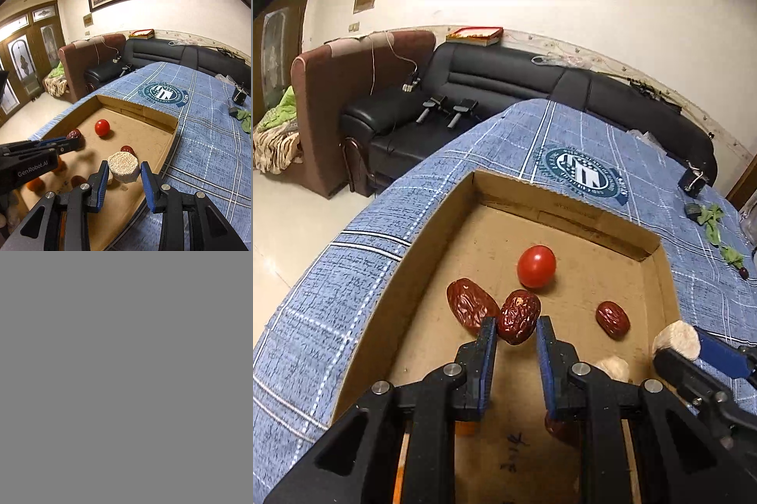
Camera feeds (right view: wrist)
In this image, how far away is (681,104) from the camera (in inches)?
36.40

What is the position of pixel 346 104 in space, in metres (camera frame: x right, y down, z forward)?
(-0.850, -0.786, 0.871)

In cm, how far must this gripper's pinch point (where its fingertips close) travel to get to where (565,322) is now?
5.7

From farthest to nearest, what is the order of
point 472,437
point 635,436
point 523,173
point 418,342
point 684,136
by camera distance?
point 684,136
point 523,173
point 418,342
point 472,437
point 635,436

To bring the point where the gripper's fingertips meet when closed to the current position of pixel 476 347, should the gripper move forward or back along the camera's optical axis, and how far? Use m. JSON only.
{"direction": "back", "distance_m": 0.037}

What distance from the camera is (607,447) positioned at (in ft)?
0.13

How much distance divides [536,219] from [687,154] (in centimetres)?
133.0

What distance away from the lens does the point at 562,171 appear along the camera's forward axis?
309 millimetres

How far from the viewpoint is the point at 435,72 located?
1.09 meters

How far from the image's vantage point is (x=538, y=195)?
0.21 meters

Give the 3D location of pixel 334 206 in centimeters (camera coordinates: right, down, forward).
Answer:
(-101.2, -27.5, 112.9)

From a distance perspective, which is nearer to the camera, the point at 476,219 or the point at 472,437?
the point at 472,437

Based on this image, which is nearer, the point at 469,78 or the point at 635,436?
the point at 635,436

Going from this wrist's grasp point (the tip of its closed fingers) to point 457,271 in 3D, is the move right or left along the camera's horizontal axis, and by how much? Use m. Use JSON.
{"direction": "left", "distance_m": 0.042}

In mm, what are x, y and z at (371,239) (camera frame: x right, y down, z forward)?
(-108, -11, 173)

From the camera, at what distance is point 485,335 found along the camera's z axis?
0.10 m

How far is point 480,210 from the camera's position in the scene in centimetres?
22.5

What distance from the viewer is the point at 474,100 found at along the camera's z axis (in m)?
1.06

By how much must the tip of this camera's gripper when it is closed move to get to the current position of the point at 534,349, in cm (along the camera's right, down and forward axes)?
(1.4, 2.6, 2.2)

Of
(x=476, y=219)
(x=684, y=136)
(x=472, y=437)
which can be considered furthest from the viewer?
(x=684, y=136)

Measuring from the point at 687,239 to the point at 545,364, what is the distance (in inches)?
13.45

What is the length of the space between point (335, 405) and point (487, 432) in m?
0.09

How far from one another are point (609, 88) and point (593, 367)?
134.2 cm

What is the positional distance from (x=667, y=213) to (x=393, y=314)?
0.39 metres

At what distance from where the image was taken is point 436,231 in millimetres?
171

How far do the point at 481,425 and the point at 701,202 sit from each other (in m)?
0.59

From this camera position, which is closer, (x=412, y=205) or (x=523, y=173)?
(x=412, y=205)
